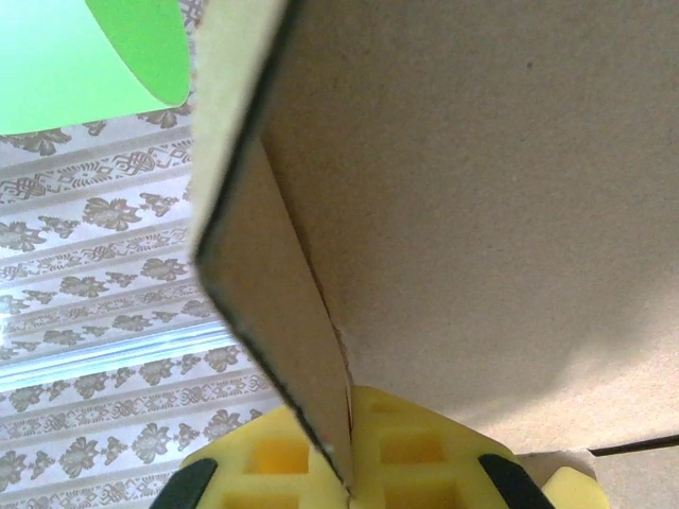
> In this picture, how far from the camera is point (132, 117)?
Looks like 0.427 meters.
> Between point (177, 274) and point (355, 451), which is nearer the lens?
The closer one is point (355, 451).
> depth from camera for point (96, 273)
Approximately 0.632 meters.
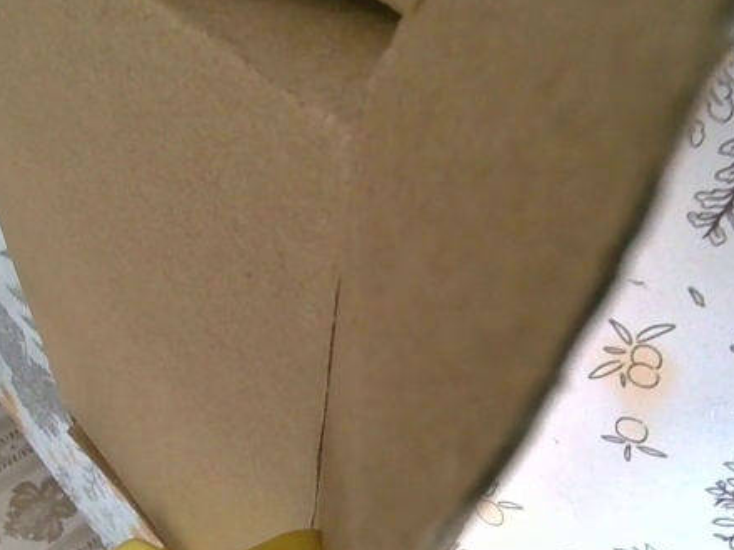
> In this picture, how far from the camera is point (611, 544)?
Looks like 0.136 meters.
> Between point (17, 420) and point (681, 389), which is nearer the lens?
The closer one is point (681, 389).
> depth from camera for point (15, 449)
Approximately 0.638 meters.
